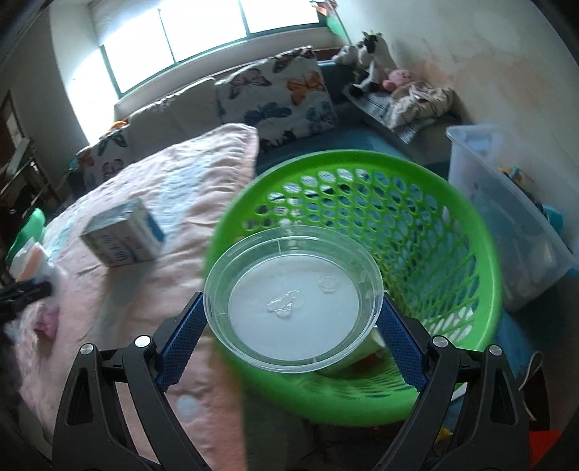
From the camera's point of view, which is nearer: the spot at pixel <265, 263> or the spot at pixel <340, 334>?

spot at pixel <340, 334>

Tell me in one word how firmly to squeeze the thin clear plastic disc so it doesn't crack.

Gently

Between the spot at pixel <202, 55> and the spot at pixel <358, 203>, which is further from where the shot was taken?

spot at pixel <202, 55>

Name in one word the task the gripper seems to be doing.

Tidying

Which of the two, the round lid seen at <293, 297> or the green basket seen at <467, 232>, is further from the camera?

green basket

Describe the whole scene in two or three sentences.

A black gripper holds a clear, round, lid-like piece of plastic in front of a green basket with holes in its sides. To the left is a table covered with a pale patterned cloth, with a small box on it, and to the right is a clear plastic bin. Behind them are a sofa with patterned cushions, some plush toys and a bright window.

